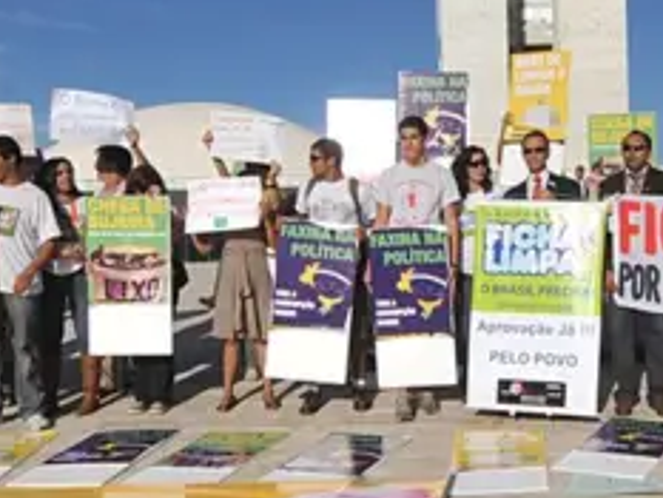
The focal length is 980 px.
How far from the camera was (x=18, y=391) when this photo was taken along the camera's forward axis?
760cm

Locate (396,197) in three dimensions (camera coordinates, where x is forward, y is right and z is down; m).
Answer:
(7.36, 0.51, -0.39)

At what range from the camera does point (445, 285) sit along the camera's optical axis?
7183 mm

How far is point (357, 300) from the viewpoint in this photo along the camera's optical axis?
777cm

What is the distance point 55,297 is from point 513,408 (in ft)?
11.8

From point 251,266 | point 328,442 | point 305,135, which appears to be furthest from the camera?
point 305,135

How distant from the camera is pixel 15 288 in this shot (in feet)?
24.2

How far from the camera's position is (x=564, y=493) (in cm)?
519

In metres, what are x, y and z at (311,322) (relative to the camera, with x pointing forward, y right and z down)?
(7.57, -0.12, 0.56)

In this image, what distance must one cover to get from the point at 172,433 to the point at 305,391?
4.86 feet

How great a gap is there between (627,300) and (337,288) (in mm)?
2205

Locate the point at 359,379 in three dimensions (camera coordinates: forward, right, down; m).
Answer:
(7.99, 0.25, 1.05)

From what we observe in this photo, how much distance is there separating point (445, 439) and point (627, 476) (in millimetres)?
1543

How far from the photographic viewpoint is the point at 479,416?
7.16 m

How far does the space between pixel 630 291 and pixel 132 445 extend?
3488mm

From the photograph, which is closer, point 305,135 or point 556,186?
point 556,186

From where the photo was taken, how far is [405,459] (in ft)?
20.1

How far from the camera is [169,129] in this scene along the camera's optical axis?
196 feet

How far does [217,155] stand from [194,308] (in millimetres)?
6897

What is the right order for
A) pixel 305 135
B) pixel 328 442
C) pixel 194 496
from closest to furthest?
pixel 194 496 < pixel 328 442 < pixel 305 135

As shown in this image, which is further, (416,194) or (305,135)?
(305,135)

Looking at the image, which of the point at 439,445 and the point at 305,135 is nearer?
the point at 439,445

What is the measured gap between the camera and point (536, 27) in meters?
43.4
